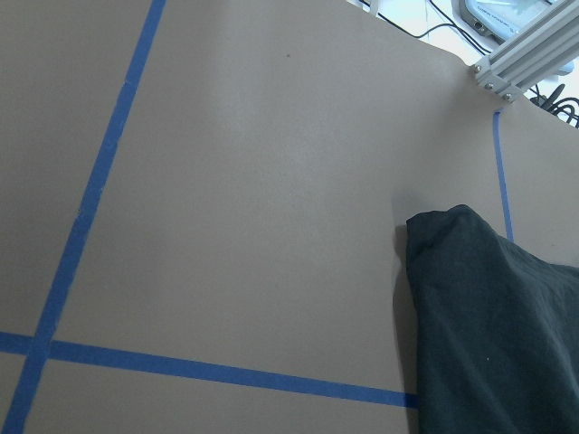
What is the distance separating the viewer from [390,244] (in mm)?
371

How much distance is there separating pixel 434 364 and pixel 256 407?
0.491 feet

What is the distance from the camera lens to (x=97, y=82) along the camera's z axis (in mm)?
298

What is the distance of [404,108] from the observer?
0.444 m

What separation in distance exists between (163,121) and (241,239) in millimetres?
104

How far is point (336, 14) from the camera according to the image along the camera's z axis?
44.8 centimetres

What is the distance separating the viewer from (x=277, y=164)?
34.4 cm

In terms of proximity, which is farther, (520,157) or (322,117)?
(520,157)

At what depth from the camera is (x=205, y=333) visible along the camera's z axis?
271mm

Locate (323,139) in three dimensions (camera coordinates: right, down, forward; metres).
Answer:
(0.030, -0.071, 0.376)

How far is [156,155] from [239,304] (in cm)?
12.0

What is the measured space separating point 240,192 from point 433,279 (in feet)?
0.606

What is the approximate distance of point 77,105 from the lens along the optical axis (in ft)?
0.935

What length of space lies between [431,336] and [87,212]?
273mm

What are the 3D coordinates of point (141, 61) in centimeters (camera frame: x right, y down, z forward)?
(-11.3, -12.0, 32.0)

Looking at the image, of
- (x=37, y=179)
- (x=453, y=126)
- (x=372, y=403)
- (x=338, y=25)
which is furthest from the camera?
(x=453, y=126)

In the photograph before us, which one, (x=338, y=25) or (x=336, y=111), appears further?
(x=338, y=25)

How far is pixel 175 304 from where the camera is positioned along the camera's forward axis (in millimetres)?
268

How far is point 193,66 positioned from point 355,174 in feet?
0.544

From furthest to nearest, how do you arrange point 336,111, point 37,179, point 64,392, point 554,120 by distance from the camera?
point 554,120 > point 336,111 > point 37,179 > point 64,392

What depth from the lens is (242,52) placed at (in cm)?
36.9

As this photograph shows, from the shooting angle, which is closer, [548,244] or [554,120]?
[548,244]

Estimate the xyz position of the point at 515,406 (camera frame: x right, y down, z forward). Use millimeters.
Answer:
(185, 154, 344)
